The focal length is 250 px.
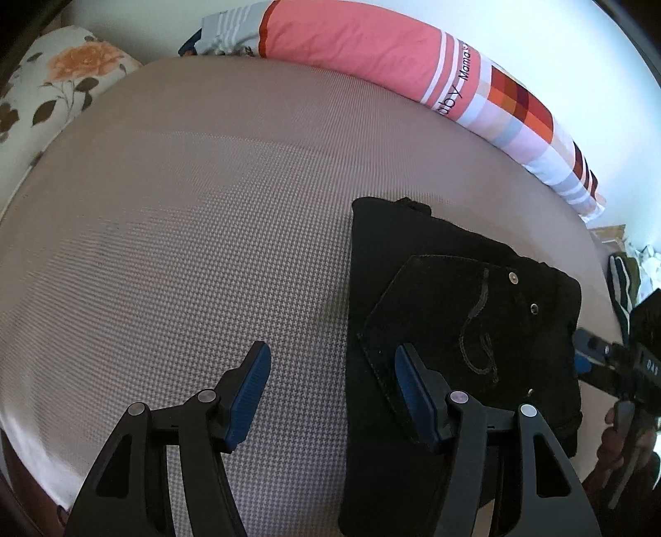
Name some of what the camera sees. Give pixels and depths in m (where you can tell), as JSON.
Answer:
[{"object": "floral pillow", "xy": [54, 83]}, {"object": "black pants", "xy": [463, 326]}, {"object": "beige mattress", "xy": [198, 231], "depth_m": 0.157}]

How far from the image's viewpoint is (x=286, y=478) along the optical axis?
4.34 inches

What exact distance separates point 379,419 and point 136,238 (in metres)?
0.195

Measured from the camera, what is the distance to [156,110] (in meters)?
0.200

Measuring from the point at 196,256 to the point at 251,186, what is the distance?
0.234 feet

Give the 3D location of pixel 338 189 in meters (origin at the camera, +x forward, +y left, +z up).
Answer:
(0.203, -0.007, 0.075)

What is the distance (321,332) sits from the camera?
152 mm

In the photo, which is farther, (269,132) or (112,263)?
(269,132)

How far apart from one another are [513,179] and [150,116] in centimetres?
54.9

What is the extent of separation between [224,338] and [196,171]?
14.1cm

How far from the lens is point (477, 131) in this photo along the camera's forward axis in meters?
0.353

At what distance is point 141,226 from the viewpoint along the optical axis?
147mm

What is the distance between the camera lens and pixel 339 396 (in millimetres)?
139

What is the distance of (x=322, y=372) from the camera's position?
0.466ft

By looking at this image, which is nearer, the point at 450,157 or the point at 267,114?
the point at 267,114

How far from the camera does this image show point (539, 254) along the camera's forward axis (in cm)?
26.1

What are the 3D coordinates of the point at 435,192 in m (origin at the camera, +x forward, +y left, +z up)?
(0.238, -0.109, 0.091)

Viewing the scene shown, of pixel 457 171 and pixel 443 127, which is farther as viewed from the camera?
pixel 443 127
